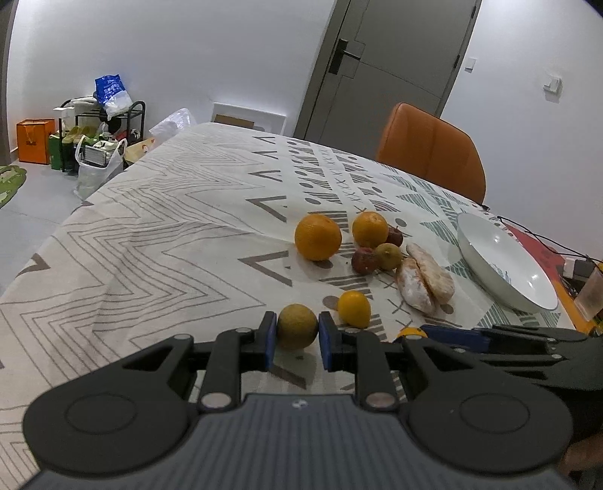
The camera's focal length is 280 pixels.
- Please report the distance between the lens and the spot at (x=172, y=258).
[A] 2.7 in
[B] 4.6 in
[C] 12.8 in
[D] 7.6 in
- D
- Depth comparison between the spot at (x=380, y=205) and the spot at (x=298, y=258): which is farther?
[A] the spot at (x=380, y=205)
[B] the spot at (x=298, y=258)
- A
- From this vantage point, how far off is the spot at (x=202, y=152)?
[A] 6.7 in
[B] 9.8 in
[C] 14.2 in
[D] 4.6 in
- C
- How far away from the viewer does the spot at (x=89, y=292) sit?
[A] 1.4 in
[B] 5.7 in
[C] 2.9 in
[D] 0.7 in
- B
